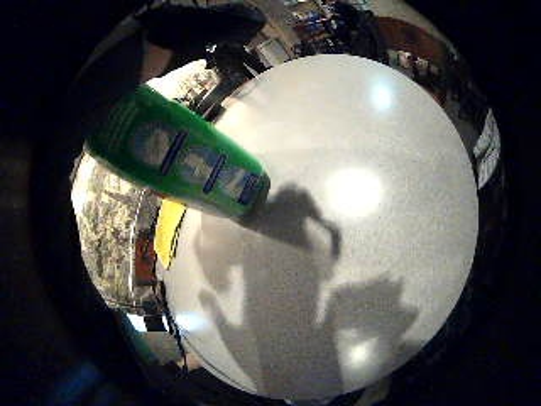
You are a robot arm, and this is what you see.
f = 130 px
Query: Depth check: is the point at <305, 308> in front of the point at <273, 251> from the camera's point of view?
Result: Yes.
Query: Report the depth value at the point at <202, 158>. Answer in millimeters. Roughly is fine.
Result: Maybe 73 mm.
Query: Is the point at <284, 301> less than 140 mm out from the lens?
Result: Yes.
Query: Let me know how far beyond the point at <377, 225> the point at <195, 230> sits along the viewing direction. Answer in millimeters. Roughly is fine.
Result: Something like 113 mm.
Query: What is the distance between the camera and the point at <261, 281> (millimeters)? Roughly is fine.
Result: Approximately 87 mm.
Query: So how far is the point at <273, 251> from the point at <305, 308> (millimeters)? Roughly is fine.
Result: About 47 mm apart.
